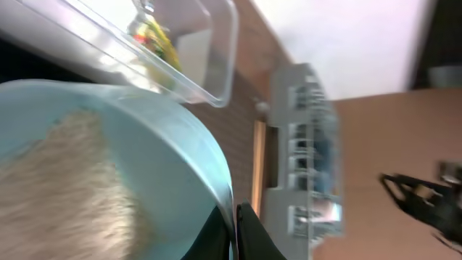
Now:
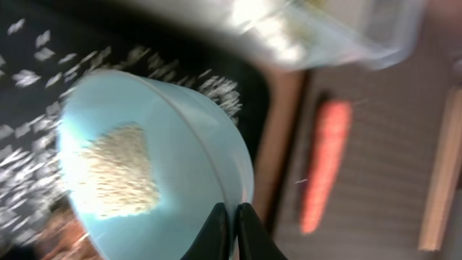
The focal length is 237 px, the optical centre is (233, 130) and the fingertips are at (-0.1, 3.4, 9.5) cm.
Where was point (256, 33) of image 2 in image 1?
[123, 73]
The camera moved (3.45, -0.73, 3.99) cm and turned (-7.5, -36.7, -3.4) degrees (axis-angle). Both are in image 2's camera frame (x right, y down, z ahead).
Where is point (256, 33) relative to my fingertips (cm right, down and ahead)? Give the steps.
In image 1: (123, 73)
Lens distortion: small
With the camera's turn undone = (123, 73) rotated by (7.5, 36.7, 3.4) degrees = (286, 42)
Parallax in x = 286 - 256 = 30 px
Pixels from centre = 286 - 233 = 53 px
Depth = (focal length × move right - pixels from centre × move ahead) / parallax = (237 × 3.45 - 53 × 3.99) / 30 = (817.65 - 211.47) / 30 = 606.18 / 30 = 20.2 cm
Right of the camera = (x - centre x) × depth / focal length = (256 - 233) × 20.2 / 237 = 2.0 cm
Down from the camera = (y - centre y) × depth / focal length = (33 - 130) × 20.2 / 237 = -8.3 cm
Offset = (right, down, depth) - fingertips = (2.0, -8.3, 20.2) - (-0.1, 3.4, 9.5) = (2.1, -11.7, 10.7) cm
If I closed now, would that point be between the fingertips? no
